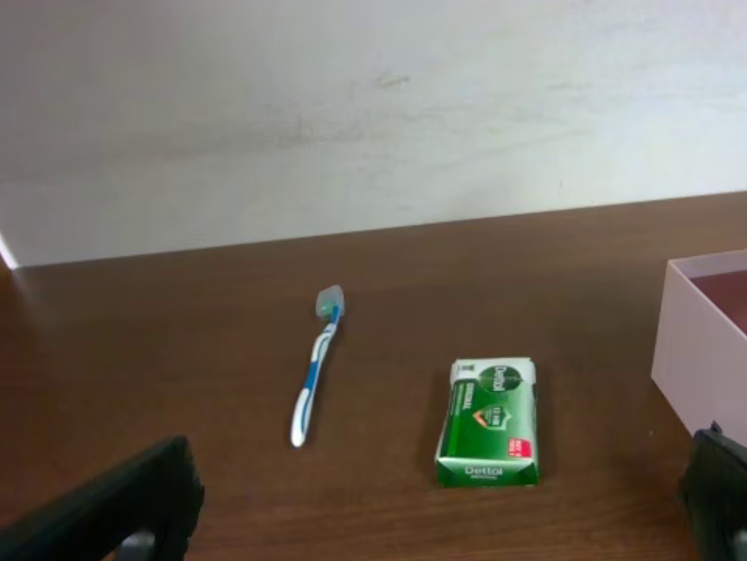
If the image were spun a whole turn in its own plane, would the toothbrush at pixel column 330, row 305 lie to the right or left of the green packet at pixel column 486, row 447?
left
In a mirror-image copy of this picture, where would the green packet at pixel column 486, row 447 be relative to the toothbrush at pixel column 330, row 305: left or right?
left
